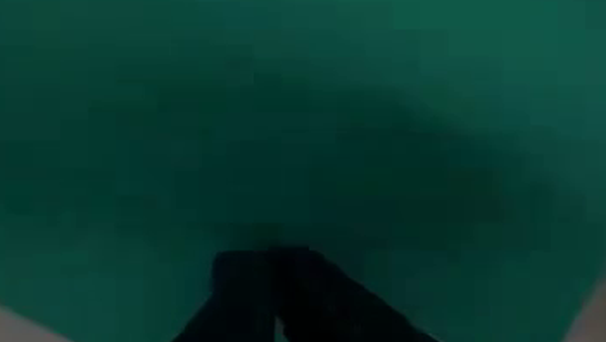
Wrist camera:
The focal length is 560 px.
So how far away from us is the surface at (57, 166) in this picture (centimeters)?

around 10.6 centimeters

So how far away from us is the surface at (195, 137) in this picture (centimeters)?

around 11.0 centimeters

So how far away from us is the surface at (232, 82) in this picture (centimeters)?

around 10.9 centimeters

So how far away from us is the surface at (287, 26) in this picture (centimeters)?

around 10.8 centimeters

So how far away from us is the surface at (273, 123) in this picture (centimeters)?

around 11.1 centimeters

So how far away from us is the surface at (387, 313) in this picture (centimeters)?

around 7.8 centimeters

